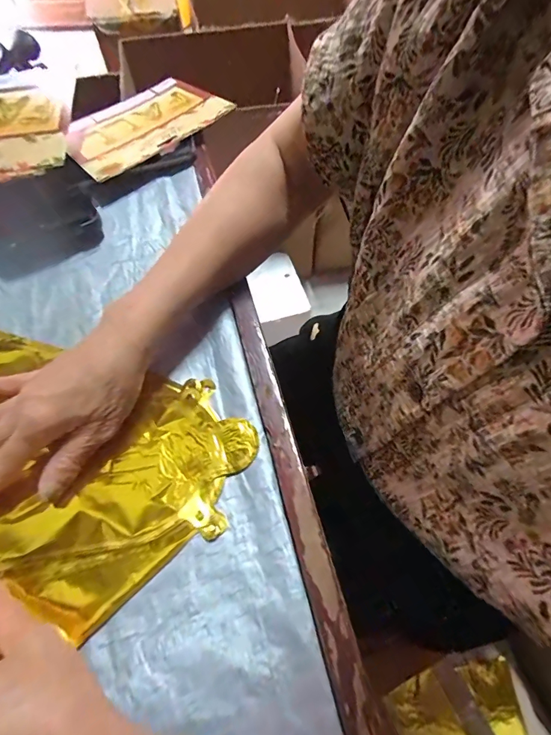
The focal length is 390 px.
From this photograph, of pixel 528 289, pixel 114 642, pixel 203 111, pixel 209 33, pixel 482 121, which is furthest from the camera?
pixel 209 33

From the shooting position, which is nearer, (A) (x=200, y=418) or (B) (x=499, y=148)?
(B) (x=499, y=148)

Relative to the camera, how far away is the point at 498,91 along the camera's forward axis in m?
0.19

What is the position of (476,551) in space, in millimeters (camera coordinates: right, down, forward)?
(112, 103, 217)

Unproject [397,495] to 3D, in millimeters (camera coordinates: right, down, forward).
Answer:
(90, 94, 285)

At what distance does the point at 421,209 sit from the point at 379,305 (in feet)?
0.22

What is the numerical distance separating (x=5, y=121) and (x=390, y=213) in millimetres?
447

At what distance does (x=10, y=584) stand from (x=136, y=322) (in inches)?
7.89

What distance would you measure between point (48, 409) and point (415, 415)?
0.25 m

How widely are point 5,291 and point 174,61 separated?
3.327ft

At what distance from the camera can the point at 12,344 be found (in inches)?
13.95

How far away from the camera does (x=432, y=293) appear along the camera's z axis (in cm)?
22.1

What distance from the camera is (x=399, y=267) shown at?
0.25 m

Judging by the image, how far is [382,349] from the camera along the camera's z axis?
0.874ft

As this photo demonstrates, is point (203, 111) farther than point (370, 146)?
Yes

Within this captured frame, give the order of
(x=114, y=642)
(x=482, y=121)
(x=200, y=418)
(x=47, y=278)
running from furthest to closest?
(x=47, y=278), (x=200, y=418), (x=114, y=642), (x=482, y=121)

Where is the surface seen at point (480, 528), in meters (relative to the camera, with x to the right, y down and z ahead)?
(0.116, 0.091, 0.219)

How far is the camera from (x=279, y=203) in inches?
13.37

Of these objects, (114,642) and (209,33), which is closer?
(114,642)

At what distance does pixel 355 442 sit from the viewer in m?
0.33

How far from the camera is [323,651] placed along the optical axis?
9.23 inches

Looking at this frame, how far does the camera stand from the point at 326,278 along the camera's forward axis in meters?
1.23

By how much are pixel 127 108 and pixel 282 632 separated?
615 millimetres
